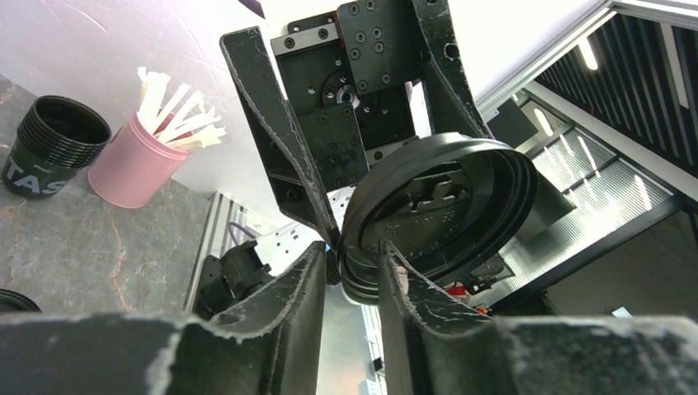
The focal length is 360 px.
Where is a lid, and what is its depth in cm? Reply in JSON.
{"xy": [442, 201], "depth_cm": 15.4}
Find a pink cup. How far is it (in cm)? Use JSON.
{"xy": [137, 164], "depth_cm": 57.5}
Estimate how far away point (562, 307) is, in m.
3.865
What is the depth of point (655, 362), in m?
0.031
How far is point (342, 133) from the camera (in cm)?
21.7
